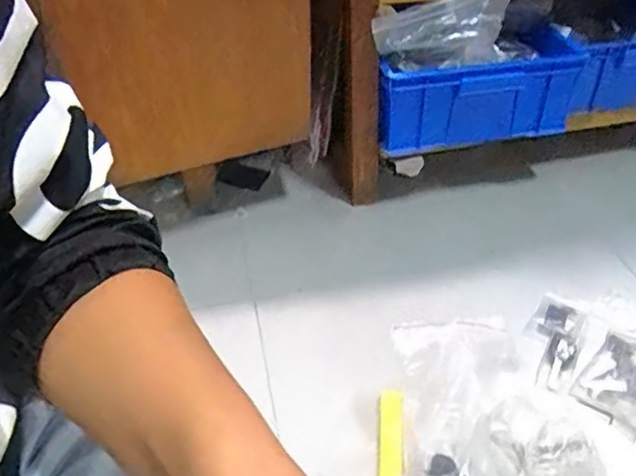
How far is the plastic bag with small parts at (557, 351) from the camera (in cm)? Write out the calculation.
Endpoints: (564, 299), (538, 385)
Physical size ≈ 12.4 cm
Apparent size = √((564 - 538)² + (385 - 299)²) = 90 px
Focal length ≈ 600 px
Depth = focal length × physical size / apparent size = 600 × 12.4 / 90 = 82.7 cm
